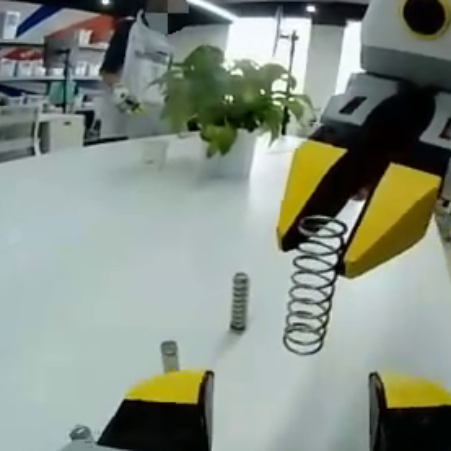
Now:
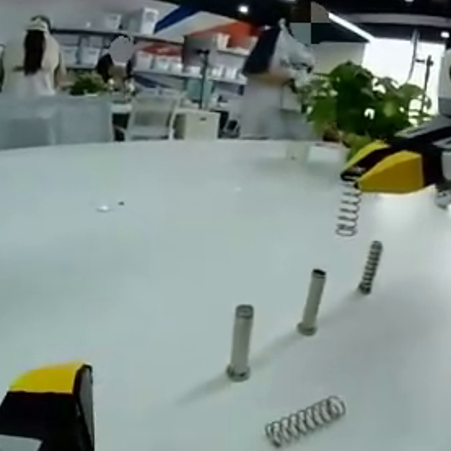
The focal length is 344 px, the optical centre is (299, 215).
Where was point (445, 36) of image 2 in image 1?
[311, 10]
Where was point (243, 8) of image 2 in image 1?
[105, 1]
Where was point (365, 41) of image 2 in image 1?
[228, 22]
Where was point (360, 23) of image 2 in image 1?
[223, 4]
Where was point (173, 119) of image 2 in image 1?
[37, 128]
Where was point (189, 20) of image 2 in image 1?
[51, 19]
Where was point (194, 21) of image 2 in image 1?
[56, 20]
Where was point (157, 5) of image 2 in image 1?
[19, 7]
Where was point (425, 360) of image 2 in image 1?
[325, 416]
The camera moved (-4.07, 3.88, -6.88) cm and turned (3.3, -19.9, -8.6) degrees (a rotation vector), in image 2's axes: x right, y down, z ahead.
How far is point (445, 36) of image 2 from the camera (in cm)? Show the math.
In image 1: (311, 10)
Lens distortion: too large to triangulate
Estimated depth ≈ 463.9 cm
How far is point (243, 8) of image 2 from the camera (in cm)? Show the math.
In image 1: (105, 1)
Lens distortion: too large to triangulate
Estimated depth ≈ 505.9 cm
